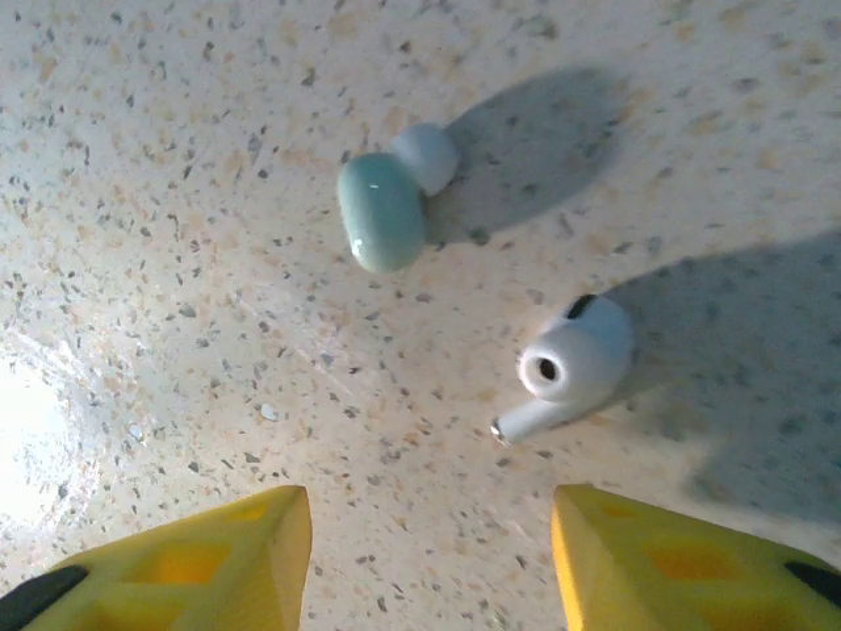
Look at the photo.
In this image, how far are the gripper's fingertips from the stemmed earbud located at column 565, row 375? A rough figure will do.
Answer: ~35 mm
Depth reading at the pale earbud located at column 388, row 204? A rough figure will do.
Answer: ~87 mm
What is the two-direction offset between the gripper axis and the pale earbud located at column 388, row 204? A rough figure will do.
Answer: 7 mm to the left and 51 mm up
